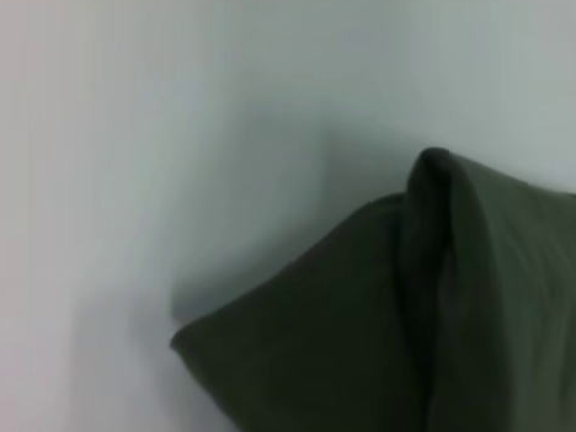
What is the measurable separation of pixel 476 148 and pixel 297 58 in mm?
83

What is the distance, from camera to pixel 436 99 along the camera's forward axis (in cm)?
26.3

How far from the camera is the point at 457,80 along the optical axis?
0.271m

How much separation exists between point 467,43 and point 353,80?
0.192ft

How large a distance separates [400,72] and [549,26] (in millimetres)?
90

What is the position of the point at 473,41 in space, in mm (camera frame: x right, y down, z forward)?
(68, -64, 277)

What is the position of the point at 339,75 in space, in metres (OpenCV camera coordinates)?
(0.016, -0.045, 0.238)

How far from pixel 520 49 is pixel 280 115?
0.121m

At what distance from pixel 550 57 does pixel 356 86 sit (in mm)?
107

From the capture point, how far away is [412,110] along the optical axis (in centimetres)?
25.7

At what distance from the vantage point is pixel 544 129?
298 millimetres

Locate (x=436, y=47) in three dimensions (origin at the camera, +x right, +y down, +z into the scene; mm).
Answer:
(52, -59, 266)

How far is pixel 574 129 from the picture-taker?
0.310 meters

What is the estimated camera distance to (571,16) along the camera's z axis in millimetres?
317

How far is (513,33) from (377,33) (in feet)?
0.239

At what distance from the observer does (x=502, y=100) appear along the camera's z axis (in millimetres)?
285

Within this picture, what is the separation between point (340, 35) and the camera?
24.0cm

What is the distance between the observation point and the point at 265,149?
0.719 feet
